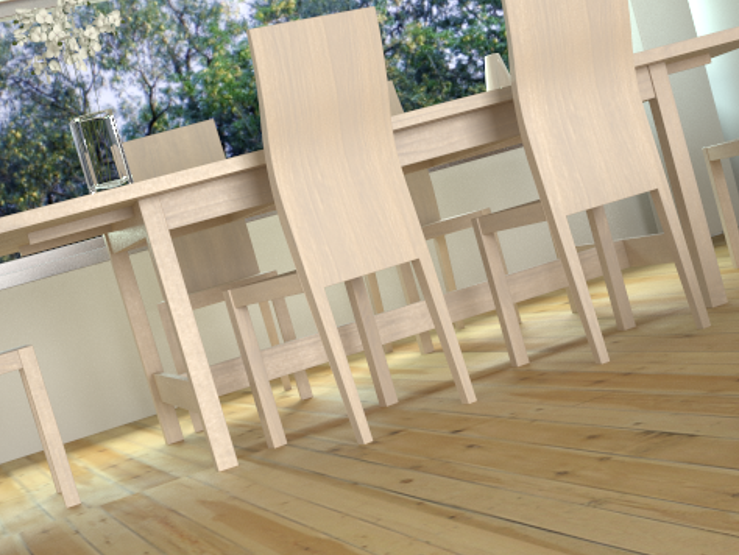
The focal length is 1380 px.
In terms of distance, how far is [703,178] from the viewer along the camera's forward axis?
594cm

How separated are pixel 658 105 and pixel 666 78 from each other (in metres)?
0.08

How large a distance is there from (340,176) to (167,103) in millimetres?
2814

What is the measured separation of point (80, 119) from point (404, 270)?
1.44m

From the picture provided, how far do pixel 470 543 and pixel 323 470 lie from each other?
1.06 meters

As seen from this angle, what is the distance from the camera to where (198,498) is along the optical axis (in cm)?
323

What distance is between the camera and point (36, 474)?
15.2 feet

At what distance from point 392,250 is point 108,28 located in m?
1.16

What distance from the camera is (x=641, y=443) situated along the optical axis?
96.1 inches

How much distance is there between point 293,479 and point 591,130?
1217 mm

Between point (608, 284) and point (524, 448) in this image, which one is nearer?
point (524, 448)

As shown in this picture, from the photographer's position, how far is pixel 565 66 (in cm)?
354

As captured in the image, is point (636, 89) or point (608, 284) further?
point (608, 284)

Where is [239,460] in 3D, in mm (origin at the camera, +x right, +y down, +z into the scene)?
(-341, 482, 3638)

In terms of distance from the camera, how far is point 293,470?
3.24 meters

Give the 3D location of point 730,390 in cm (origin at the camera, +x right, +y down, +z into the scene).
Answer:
(71, 22, 269)

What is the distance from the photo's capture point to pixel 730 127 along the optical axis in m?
6.17

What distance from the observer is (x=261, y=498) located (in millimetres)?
2996

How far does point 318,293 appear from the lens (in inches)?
131

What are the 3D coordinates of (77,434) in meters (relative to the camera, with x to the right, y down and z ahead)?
(-1.14, 0.61, 5.44)

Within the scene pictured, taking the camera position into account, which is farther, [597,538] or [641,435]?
[641,435]

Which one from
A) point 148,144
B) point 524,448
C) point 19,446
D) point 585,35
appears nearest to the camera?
point 524,448

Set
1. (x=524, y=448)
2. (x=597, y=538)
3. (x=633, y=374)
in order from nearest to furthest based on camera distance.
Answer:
(x=597, y=538)
(x=524, y=448)
(x=633, y=374)
